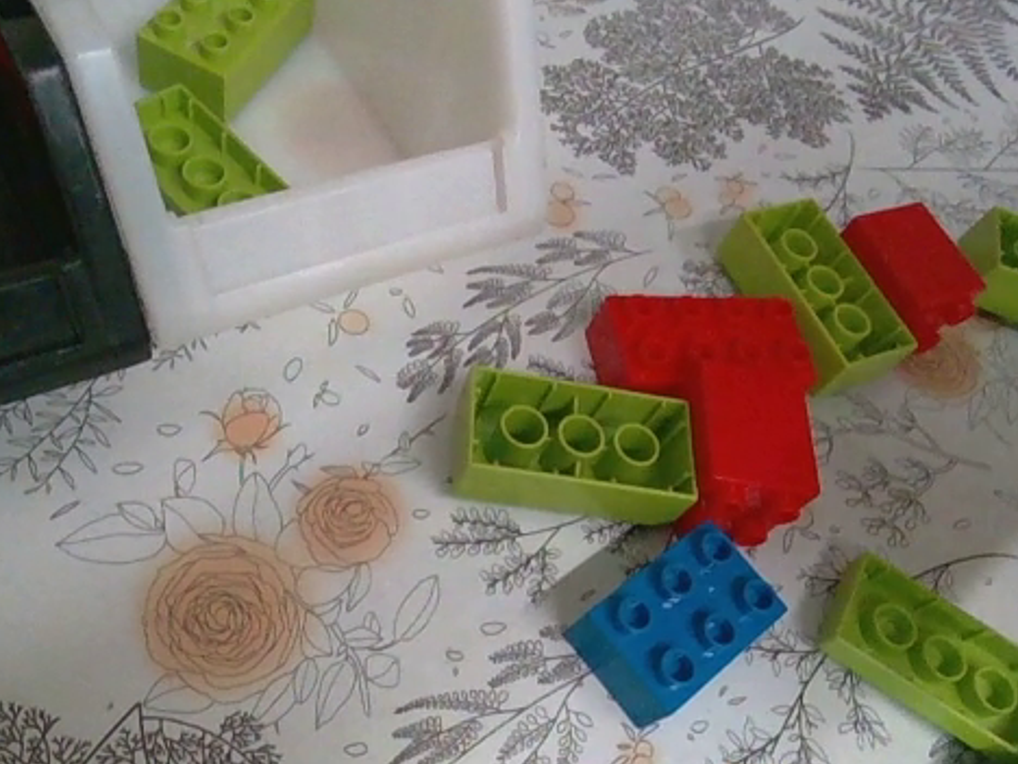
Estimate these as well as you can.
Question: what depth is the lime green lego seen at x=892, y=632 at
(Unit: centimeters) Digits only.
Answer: 23.9

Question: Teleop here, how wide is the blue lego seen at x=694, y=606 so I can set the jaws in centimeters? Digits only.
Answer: 3.1

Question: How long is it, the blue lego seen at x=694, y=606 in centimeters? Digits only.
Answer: 5.0

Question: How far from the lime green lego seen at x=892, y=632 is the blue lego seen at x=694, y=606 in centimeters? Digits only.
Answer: 6.8

